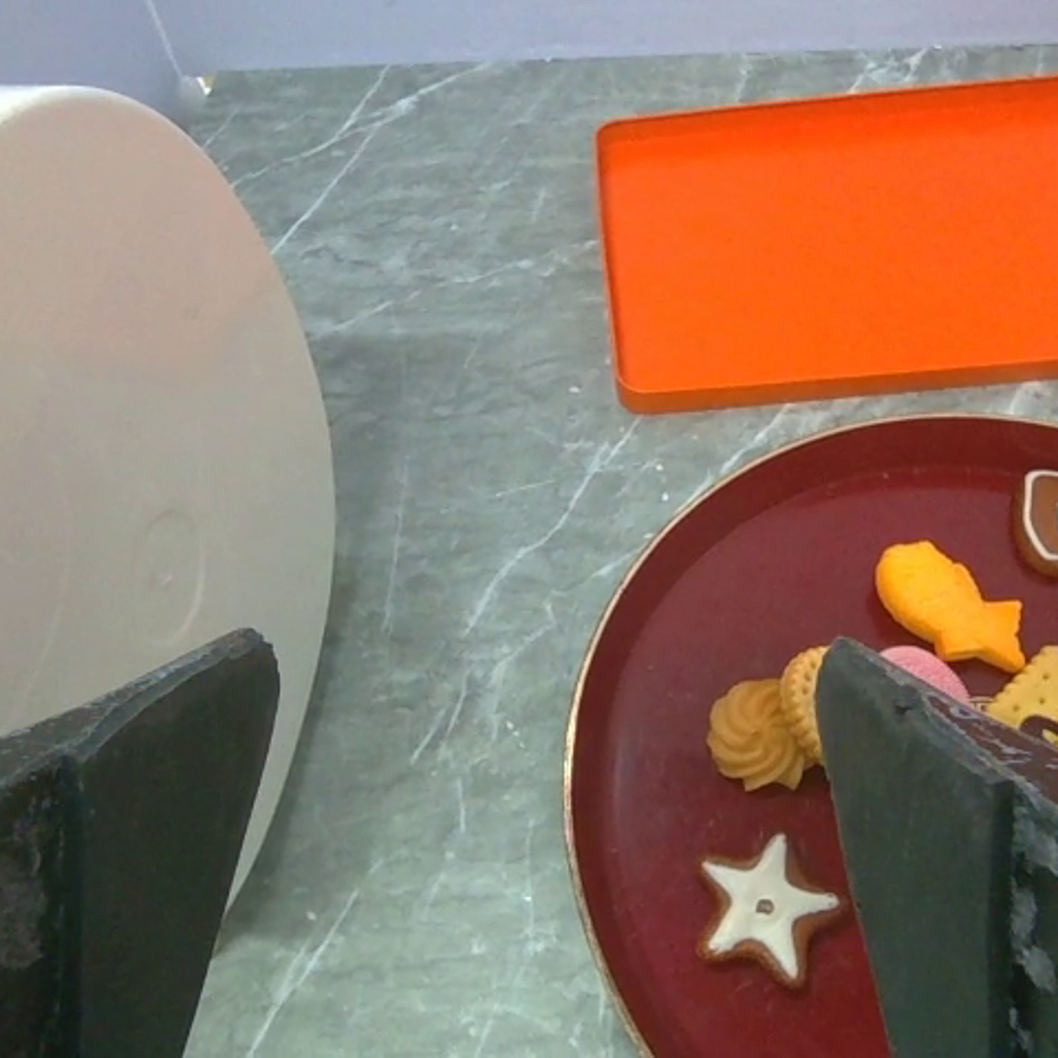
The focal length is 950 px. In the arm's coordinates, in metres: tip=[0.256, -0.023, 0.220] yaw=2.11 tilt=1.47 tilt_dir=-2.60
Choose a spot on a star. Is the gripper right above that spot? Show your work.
Star: at (768, 915)
Where the gripper would land: (601, 909)
Error right in the image ~ 0.054 m
Error up in the image ~ -0.002 m
Image right, in the arm's axes = (cos(yaw), sin(yaw)) = (cos(2.11), sin(2.11)) = (-0.513, 0.858)
Image up, in the arm's axes = (-sin(yaw), cos(yaw)) = (-0.858, -0.513)
Move = error right * image right + error up * image up = 0.054 * (-0.513, 0.858) + (-0.002) * (-0.858, -0.513) = (-0.026, 0.047) m
Goal = tip + move = (0.256, -0.023) + (-0.026, 0.047) = (0.230, 0.024) m
Distance to move = sqrt((-0.026)**2 + 0.047**2) = 0.054 m
Lined up (within 0.02 m)? 0.054 >= 0.02, so no
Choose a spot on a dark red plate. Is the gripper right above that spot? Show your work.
Dark red plate: at (750, 589)
Where the gripper would land: (601, 909)
Error right in the image ~ 0.059 m
Error up in the image ~ 0.126 m
Image right, in the arm's axes = (cos(yaw), sin(yaw)) = (cos(2.11), sin(2.11)) = (-0.513, 0.858)
Image up, in the arm's axes = (-sin(yaw), cos(yaw)) = (-0.858, -0.513)
Move = error right * image right + error up * image up = 0.059 * (-0.513, 0.858) + 0.126 * (-0.858, -0.513) = (-0.138, -0.014) m
Goal = tip + move = (0.256, -0.023) + (-0.138, -0.014) = (0.118, -0.037) m
Distance to move = sqrt((-0.138)**2 + (-0.014)**2) = 0.139 m
Lined up (within 0.02 m)? 0.139 >= 0.02, so no
